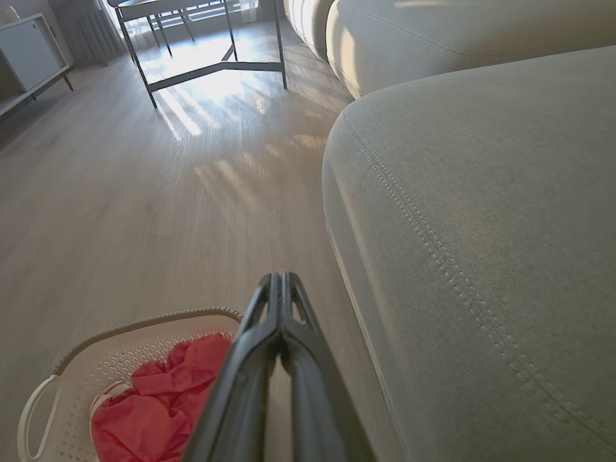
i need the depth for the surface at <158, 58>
244.8 centimeters
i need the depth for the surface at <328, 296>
63.2 centimeters
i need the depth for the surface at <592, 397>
17.0 centimeters
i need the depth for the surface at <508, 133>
31.0 centimeters
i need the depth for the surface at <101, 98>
189.8 centimeters
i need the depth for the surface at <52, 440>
36.7 centimeters
